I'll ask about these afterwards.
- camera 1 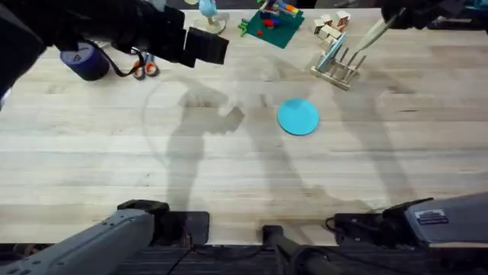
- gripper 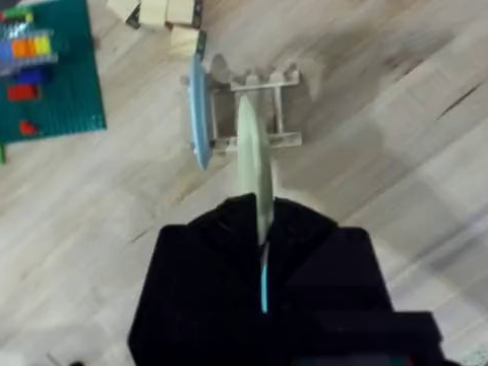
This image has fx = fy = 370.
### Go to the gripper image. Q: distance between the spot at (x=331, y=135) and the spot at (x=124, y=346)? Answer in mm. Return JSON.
{"value_mm": 381}

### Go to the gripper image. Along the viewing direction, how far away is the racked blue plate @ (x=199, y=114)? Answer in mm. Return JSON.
{"value_mm": 328}

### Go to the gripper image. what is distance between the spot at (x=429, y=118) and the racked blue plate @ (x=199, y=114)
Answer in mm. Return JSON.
{"value_mm": 254}

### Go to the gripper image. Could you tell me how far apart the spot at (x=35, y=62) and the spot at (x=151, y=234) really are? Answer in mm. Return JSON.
{"value_mm": 230}

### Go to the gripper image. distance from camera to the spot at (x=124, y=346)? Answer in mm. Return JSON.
{"value_mm": 500}

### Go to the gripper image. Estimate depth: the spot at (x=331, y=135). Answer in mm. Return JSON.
{"value_mm": 421}

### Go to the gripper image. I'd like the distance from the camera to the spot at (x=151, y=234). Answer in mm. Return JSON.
{"value_mm": 474}

